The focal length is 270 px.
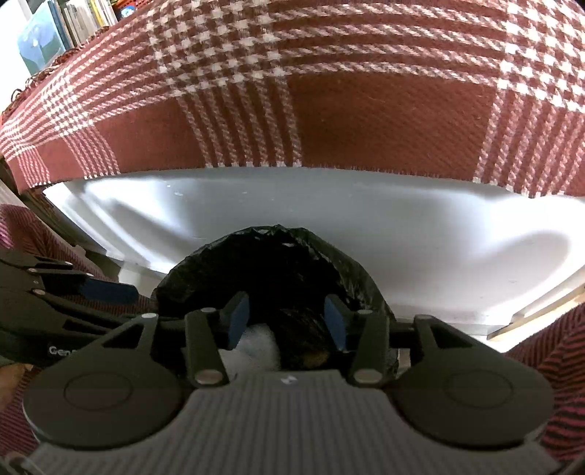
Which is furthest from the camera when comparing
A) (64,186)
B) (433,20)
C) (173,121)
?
(64,186)

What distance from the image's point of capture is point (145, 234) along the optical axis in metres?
0.527

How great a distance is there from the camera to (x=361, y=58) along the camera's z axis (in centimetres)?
11.0

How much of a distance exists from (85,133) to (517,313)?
2.226 ft

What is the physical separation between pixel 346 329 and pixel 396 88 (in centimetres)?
11.6

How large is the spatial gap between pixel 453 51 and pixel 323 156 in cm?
10.5

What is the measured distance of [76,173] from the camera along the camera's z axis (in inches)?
10.71

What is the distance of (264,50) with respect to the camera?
121 millimetres

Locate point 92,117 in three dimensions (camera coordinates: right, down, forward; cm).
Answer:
(-18.5, -11.0, 19.0)

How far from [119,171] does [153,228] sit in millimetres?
260

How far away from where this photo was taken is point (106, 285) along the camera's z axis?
17.0 cm

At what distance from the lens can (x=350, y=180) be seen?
240mm

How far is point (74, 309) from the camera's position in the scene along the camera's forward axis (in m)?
0.099

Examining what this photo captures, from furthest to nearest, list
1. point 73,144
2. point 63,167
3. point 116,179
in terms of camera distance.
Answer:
1. point 116,179
2. point 63,167
3. point 73,144

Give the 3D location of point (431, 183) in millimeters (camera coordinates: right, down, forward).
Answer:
(124, -43, 211)

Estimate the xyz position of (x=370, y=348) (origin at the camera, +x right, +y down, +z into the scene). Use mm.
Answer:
(23, 32, 69)

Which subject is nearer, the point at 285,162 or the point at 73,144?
the point at 285,162

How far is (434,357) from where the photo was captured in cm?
5.8

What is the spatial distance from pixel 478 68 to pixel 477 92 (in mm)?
13

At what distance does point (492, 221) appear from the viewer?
21.6 centimetres

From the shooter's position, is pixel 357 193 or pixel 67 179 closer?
pixel 357 193

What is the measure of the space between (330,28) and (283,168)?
0.533 feet

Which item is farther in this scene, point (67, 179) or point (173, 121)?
point (67, 179)
